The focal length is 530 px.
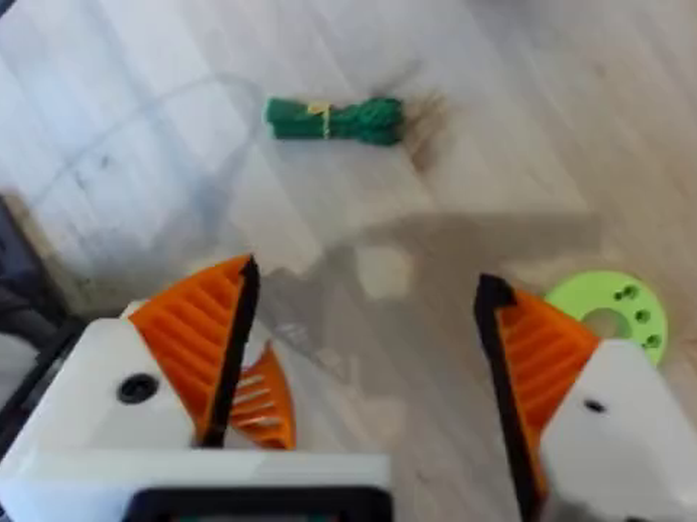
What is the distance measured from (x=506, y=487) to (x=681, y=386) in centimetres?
14.8

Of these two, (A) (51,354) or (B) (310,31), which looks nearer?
(A) (51,354)

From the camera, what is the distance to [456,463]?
0.41 m

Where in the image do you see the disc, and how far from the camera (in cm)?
[609, 306], 36.5 cm

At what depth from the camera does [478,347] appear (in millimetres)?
398

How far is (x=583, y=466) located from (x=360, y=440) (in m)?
0.33

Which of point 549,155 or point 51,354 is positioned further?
point 549,155

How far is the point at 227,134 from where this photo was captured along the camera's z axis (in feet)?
1.35

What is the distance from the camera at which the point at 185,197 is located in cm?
41.8

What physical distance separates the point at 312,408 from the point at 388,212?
0.16 m

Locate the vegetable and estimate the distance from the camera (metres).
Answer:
(334,121), 0.379 metres

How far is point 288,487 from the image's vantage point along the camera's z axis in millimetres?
110

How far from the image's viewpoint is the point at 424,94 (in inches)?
15.36

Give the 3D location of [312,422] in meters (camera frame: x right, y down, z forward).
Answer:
(-0.028, 0.126, 0.417)

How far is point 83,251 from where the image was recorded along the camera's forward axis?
0.43m

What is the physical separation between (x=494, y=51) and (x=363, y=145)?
0.12m

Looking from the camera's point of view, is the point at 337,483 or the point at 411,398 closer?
the point at 337,483

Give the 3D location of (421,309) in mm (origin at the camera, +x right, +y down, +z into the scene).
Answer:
(56, 37, 401)

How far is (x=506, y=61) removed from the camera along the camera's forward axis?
1.251 ft
